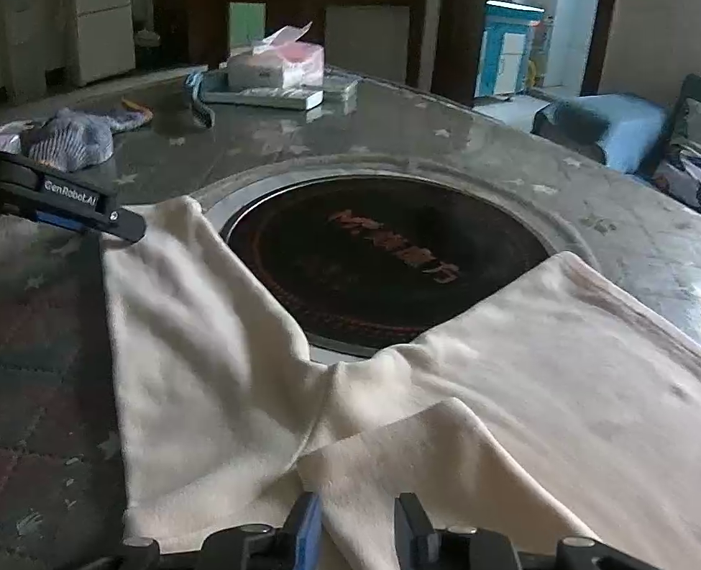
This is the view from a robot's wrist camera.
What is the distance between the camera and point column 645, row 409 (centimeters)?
24.2 centimeters
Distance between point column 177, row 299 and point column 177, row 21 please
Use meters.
4.582 meters
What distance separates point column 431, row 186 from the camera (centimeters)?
46.2 centimeters
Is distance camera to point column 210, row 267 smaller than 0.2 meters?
No
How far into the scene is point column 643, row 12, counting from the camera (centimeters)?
170.4 centimeters
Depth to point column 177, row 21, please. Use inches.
158.2 inches
